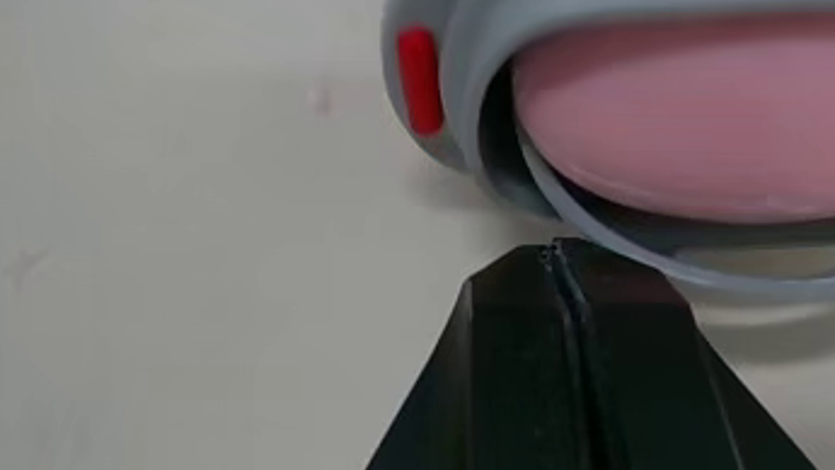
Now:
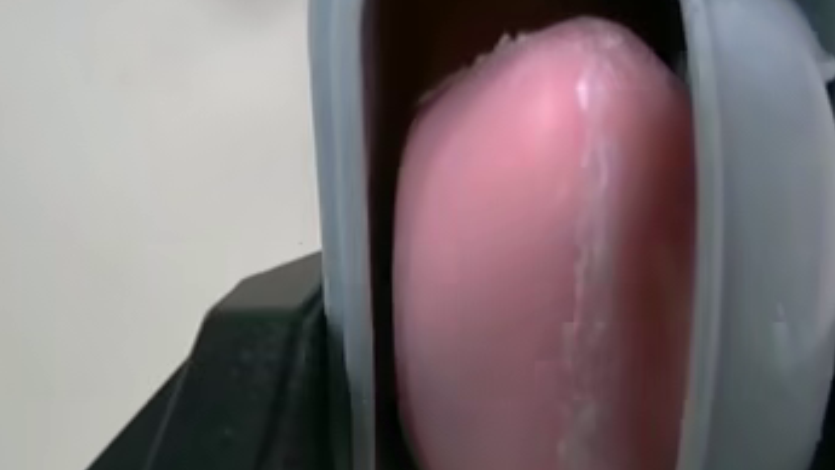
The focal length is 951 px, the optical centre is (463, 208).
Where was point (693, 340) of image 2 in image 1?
moved
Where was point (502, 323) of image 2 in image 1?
moved
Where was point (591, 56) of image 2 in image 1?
moved
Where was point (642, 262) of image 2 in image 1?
moved
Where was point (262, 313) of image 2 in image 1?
on the gripper
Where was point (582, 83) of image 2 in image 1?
moved
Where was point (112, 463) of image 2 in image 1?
on the gripper
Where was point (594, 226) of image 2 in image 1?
moved
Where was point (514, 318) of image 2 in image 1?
moved
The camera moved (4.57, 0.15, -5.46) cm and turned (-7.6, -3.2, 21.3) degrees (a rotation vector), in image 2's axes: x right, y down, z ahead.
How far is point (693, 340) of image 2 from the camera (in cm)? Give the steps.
Same point in image 1: it moved, so can't triangulate
Depth by eye ≈ 6.0 cm
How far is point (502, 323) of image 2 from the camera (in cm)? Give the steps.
Same point in image 1: it moved, so can't triangulate
Depth by eye ≈ 6.1 cm
